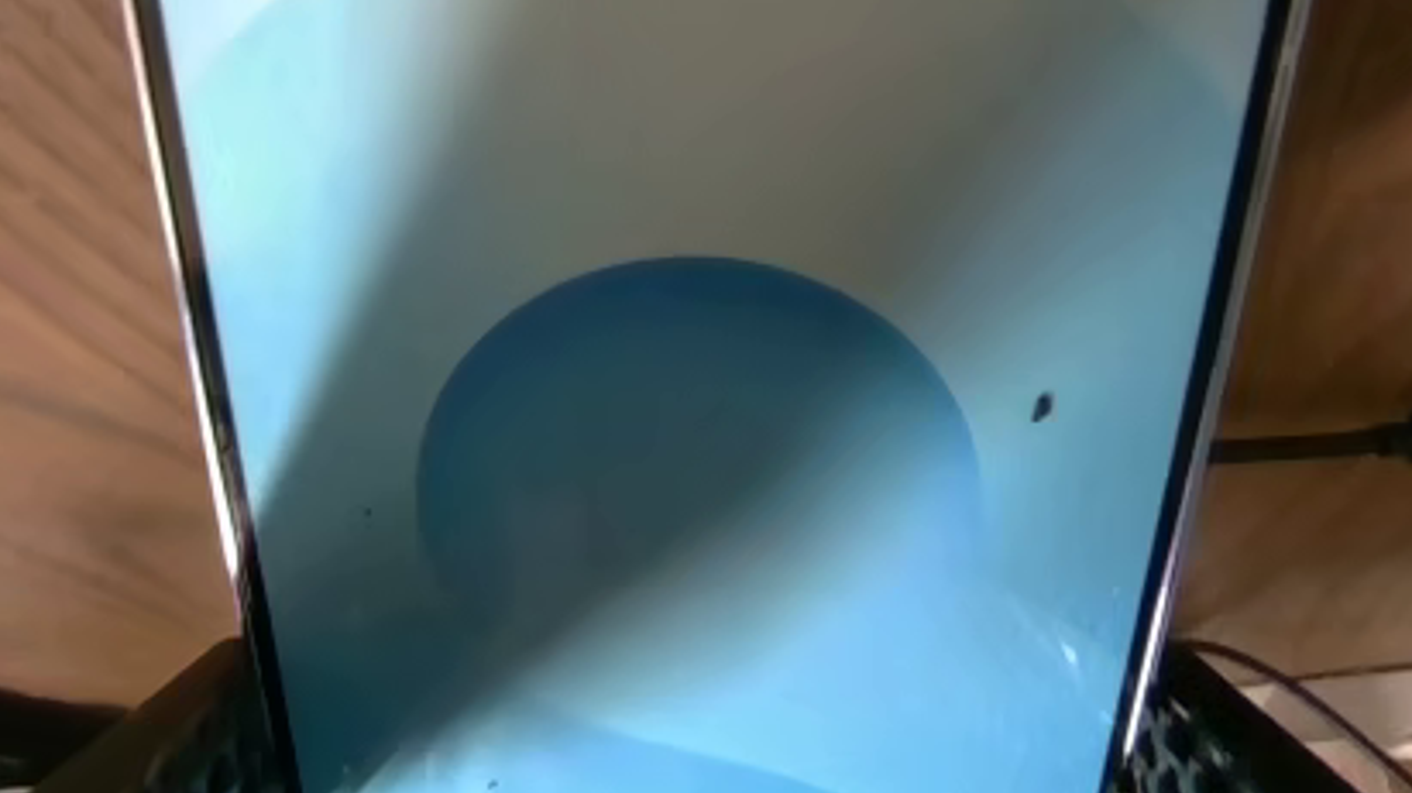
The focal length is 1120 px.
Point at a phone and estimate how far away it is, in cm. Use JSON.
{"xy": [716, 139], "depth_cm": 6.5}
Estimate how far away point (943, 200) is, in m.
0.066
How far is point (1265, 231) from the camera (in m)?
0.150
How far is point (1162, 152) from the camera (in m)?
0.065
